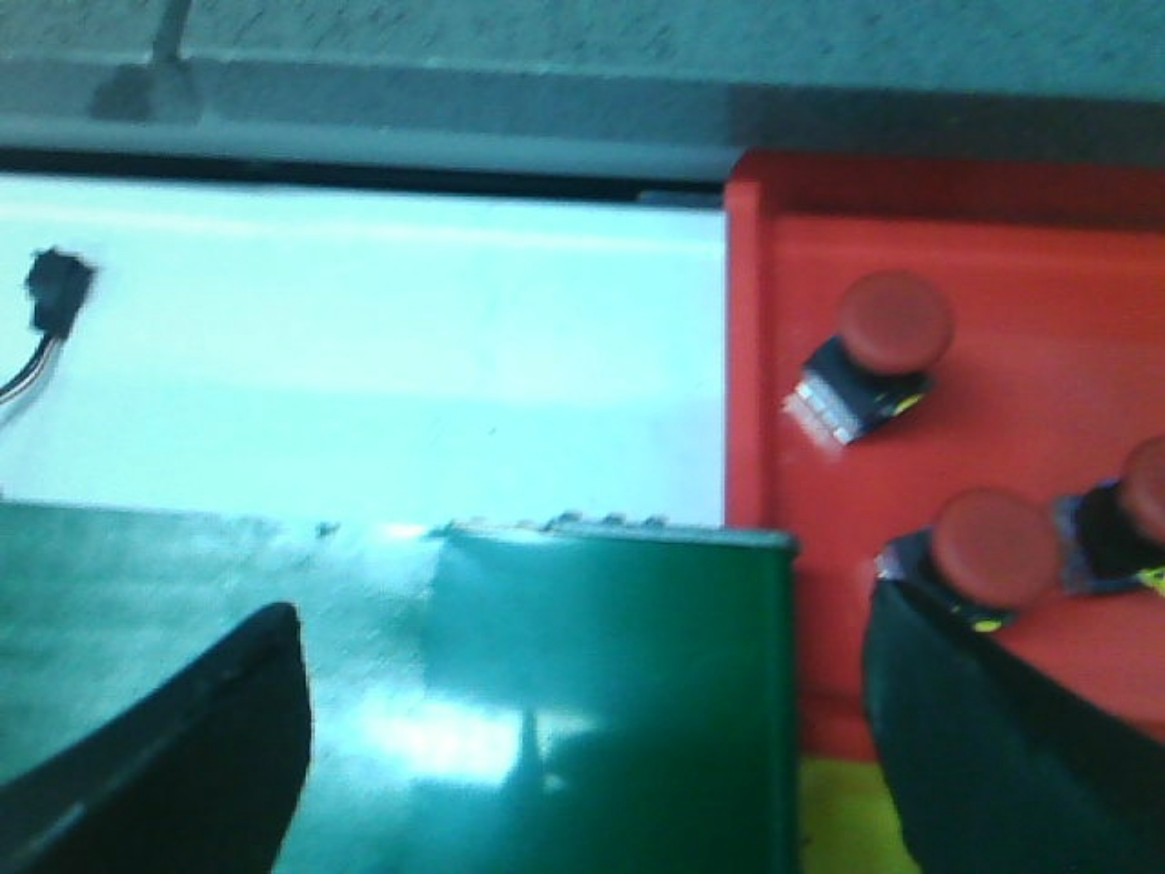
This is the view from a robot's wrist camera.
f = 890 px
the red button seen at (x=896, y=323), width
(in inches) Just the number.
1.4

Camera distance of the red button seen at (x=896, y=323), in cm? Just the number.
30.1

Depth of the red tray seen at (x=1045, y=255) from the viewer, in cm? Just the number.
39.2

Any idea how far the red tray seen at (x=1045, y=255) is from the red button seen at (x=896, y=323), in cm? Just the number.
13.8

